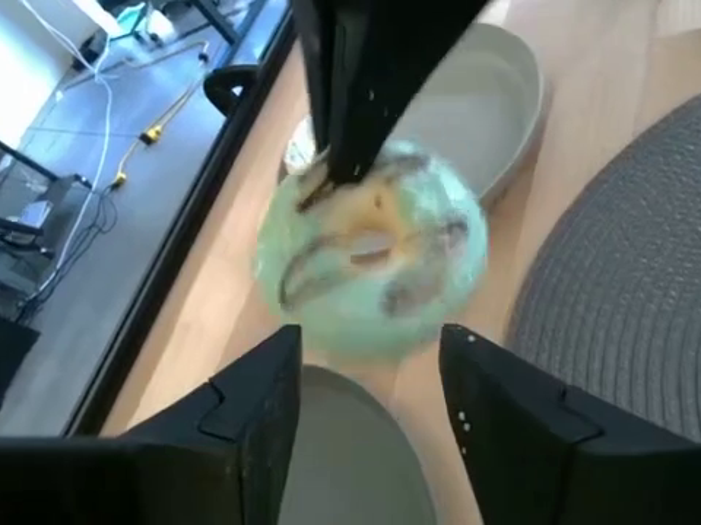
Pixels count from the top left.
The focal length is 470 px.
Prompt: Estimate how far from the lens pixel (3, 180) is. (in centimetres) No need to be exact. Spell it out.
Response: Three hundred fifty-six centimetres

Prompt: Depth reading at pixel (146, 235)? (in centimetres) No need to be exact. Spell it out.
Response: Two hundred thirty-five centimetres

Prompt: Is the donut @ (370, 270) nearer to the camera than pixel (624, 352), or the other way round?
Response: The donut @ (370, 270)

